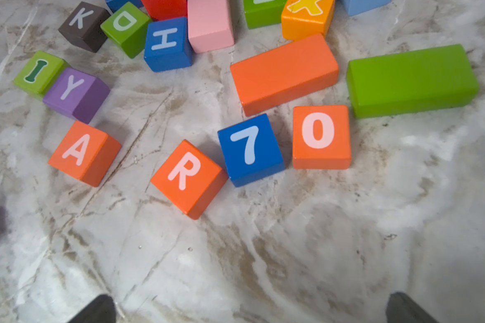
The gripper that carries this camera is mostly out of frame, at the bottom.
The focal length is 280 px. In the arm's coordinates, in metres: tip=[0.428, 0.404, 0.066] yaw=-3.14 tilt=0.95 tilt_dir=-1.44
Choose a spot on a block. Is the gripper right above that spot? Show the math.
Block: at (421, 80)
Going straight down, the gripper lands at: (268, 307)
Offset right in the picture ≈ 0.085 m
Offset up in the picture ≈ 0.101 m
Picture right, in the arm's axes = (cos(yaw), sin(yaw)) = (cos(-3.14), sin(-3.14)) = (-1.000, -0.002)
Picture up, in the arm's axes = (-sin(yaw), cos(yaw)) = (0.002, -1.000)
Move = offset right * picture right + offset up * picture up = 0.085 * (-1.000, -0.002) + 0.101 * (0.002, -1.000) = (-0.085, -0.101) m
Goal = tip + move = (0.428, 0.404) + (-0.085, -0.101) = (0.343, 0.303) m
Length of the move = sqrt((-0.085)^2 + (-0.101)^2) = 0.132 m
Lined up (within 0.02 m)? 0.132 >= 0.02, so no
